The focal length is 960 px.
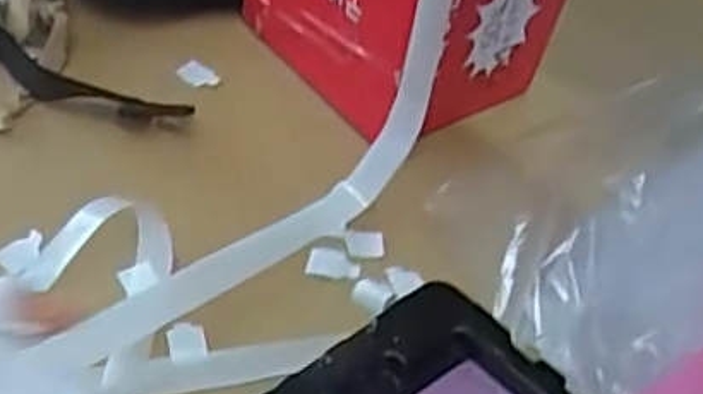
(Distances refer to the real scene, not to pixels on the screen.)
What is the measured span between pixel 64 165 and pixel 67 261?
90mm

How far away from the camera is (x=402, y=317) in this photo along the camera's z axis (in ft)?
1.324

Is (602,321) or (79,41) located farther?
(79,41)

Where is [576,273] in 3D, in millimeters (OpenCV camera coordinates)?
(100, 34, 452)

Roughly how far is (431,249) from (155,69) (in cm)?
22.7

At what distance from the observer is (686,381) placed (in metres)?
0.433

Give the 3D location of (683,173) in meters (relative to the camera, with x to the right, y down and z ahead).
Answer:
(0.155, -0.011, 0.481)

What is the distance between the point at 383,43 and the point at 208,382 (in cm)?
20.6

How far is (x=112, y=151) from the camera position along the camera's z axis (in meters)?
0.535

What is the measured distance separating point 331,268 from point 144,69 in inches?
8.28

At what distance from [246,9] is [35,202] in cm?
18.3

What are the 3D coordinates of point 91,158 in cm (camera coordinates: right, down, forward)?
(-14.7, -2.2, 53.1)

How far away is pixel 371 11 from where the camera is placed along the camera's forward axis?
527 mm

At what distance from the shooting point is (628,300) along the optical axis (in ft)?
1.526

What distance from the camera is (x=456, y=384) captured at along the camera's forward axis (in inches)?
15.34

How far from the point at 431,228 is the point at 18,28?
11.29 inches

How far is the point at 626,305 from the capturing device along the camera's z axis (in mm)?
465

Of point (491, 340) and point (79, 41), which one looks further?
point (79, 41)

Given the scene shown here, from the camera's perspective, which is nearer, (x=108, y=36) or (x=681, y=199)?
(x=681, y=199)

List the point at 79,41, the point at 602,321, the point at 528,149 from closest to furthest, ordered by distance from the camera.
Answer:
1. the point at 602,321
2. the point at 528,149
3. the point at 79,41

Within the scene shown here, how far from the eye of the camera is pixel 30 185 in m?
0.518

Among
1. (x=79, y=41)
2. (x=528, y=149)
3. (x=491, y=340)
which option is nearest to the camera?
(x=491, y=340)

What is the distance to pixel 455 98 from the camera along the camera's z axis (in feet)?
1.850
